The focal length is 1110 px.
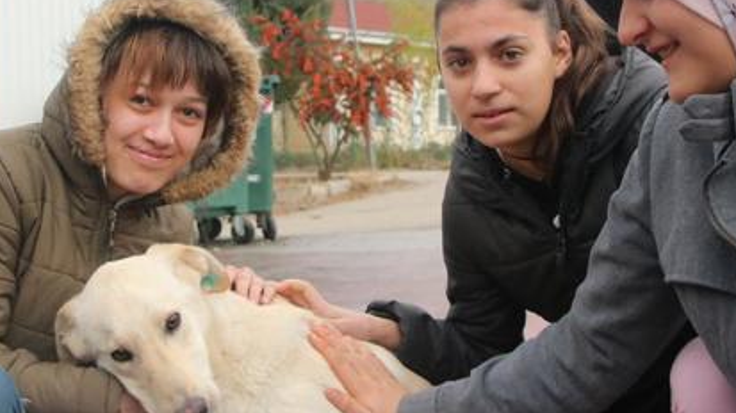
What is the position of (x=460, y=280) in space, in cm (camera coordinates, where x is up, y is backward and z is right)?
(-19, -282, 24)

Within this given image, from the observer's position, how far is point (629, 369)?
2167 mm

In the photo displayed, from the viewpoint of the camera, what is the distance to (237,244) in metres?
11.8

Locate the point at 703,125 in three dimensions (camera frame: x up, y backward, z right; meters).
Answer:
(0.13, -1.72, 0.53)

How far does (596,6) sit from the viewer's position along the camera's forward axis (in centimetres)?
218

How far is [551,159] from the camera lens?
2.60m

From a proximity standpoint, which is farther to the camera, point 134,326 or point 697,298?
point 134,326

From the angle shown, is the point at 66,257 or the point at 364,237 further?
the point at 364,237

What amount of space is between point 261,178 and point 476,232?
30.0 feet

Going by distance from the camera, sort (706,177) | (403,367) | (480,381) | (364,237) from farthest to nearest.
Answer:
(364,237) > (403,367) > (480,381) > (706,177)

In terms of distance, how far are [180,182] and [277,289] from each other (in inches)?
14.3

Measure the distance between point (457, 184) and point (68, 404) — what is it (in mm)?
1020

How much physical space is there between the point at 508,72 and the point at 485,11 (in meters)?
0.15

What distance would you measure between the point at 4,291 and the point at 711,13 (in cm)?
158

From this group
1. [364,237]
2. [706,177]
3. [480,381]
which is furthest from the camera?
[364,237]

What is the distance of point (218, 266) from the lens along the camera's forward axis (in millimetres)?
2635

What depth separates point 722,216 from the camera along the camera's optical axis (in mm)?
1726

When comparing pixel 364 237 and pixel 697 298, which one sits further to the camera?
pixel 364 237

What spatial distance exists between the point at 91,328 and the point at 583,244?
3.65 ft

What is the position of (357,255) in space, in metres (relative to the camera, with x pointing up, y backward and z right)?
(-0.45, -10.39, -0.09)

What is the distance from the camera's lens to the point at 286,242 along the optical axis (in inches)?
469

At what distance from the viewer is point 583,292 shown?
2.15 meters

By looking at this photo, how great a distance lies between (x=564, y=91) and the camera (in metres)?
2.60
